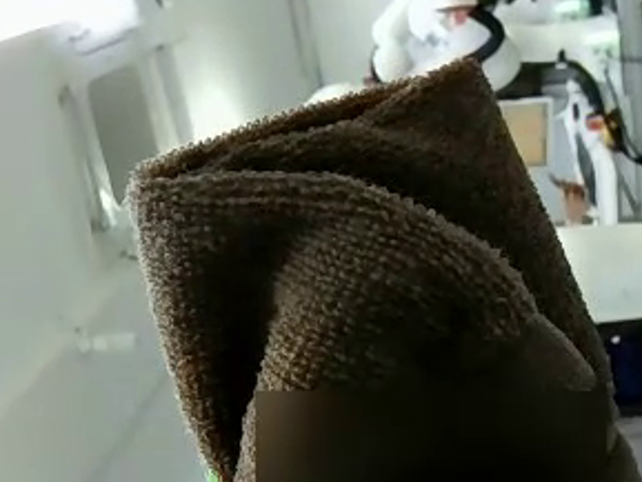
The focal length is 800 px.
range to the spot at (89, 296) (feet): 9.2
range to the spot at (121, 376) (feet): 9.7
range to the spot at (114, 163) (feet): 9.9
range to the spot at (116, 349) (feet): 9.1
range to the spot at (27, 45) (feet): 8.4
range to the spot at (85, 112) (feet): 9.2
